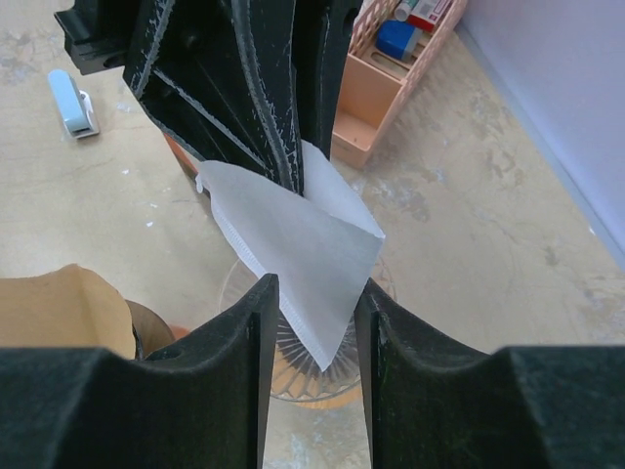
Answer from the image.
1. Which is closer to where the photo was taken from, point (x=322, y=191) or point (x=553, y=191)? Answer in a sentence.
Point (x=322, y=191) is closer to the camera.
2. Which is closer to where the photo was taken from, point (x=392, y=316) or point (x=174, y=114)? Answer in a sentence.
Point (x=392, y=316) is closer to the camera.
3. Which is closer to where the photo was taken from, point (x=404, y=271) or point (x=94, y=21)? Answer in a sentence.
Point (x=94, y=21) is closer to the camera.
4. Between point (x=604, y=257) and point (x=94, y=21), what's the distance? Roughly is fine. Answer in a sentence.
The distance is about 53cm.
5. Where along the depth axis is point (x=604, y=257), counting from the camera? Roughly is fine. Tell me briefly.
45cm, roughly.
